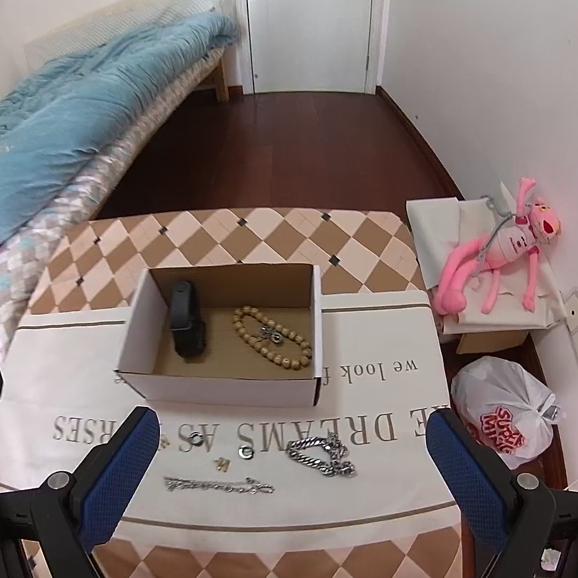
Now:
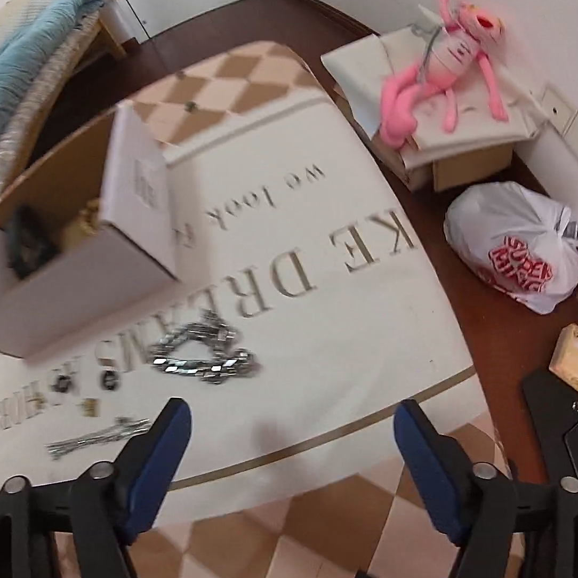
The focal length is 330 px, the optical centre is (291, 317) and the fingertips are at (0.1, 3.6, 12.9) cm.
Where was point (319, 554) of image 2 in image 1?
out of view
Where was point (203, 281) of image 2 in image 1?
[333, 413]
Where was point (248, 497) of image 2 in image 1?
[327, 542]
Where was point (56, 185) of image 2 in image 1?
[227, 282]
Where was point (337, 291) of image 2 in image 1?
[407, 445]
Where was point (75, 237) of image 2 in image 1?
[225, 328]
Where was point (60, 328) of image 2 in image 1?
[209, 400]
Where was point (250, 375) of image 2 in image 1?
[349, 477]
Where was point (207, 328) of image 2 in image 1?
[331, 444]
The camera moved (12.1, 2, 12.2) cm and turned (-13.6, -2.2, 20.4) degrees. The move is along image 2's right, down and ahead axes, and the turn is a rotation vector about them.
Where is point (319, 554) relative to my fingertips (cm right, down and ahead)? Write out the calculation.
In image 1: out of view, so can't triangulate
Depth by eye ≈ 13.5 cm
Right of the camera ≈ 1.4 cm
Down from the camera ≈ 12.0 cm
From the fingertips = (right, down, depth) − fingertips = (1.4, 12.0, 13.5) − (0.1, 3.6, 12.9) = (1.3, 8.4, 0.6) cm
Between the fingers? no
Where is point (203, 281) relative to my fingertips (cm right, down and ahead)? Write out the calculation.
In image 1: (333, 413)
Lens distortion: small
Corrected for the turn = (333, 413) rotated by (13.6, 2.2, -20.4) degrees = (361, 312)
Parallax in x = 361 − 203 = 158 px
Pixels from centre = 361 − 291 = 70 px
Depth = (focal length × move right − pixels from centre × move ahead) ÷ parallax = (330 × 12.1 − 70 × 12.2) ÷ 158 = (3993 − 854) ÷ 158 = 3139 ÷ 158 = 19.9 cm
Right of the camera ≈ -5.5 cm
Down from the camera ≈ -2.2 cm
From the fingertips = (right, down, depth) − fingertips = (-5.5, -2.2, 19.9) − (0.1, 3.6, 12.9) = (-5.6, -5.8, 7.0) cm
Between the fingers? no
